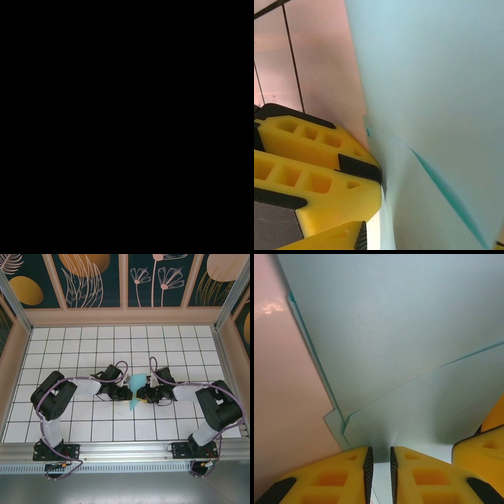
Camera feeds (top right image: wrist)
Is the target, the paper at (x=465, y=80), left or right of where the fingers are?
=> right
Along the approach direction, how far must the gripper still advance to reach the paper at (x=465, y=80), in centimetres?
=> 0.9 centimetres
